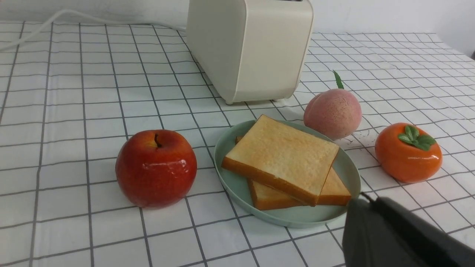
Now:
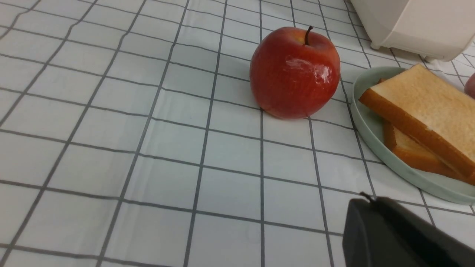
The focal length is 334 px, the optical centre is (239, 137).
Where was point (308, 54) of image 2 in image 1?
[161, 157]
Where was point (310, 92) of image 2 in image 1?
[173, 185]
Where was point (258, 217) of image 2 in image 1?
out of view
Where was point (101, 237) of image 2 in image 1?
out of view
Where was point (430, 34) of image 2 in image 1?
[265, 85]
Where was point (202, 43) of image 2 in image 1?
[69, 156]
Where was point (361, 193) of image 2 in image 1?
[239, 252]
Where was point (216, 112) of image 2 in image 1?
[97, 226]
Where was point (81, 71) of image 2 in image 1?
out of view
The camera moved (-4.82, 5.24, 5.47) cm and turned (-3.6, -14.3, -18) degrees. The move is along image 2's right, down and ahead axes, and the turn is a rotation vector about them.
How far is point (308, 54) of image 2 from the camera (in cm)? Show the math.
Same point in image 1: (161, 157)
Lens distortion: small
Corrected for the turn = (161, 157) rotated by (3.6, 14.3, 18) degrees = (245, 124)
Shift in y = 124 - 54 = 70 px
Pixels from centre = 124 - 137 = -13 px
Depth = (focal length · move down - pixels from centre · move ahead) / shift = (334 · 5.24 - (-13) · 5.47) / 70 = (1750.16 - (-71.11)) / 70 = 1821.27 / 70 = 26.0 cm
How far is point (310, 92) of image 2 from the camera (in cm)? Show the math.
Same point in image 1: (173, 185)
Lens distortion: small
Corrected for the turn = (173, 185) rotated by (3.6, 14.3, 18) degrees = (248, 154)
Shift in x = 248 - 310 = -62 px
Pixels from centre = 248 - 239 = 9 px
Depth = (focal length · move right - pixels from centre · move ahead) / shift = (334 · (-4.82) - 9 · 5.47) / (-62) = (-1609.88 - 49.23) / (-62) = -1659.11 / (-62) = 26.8 cm
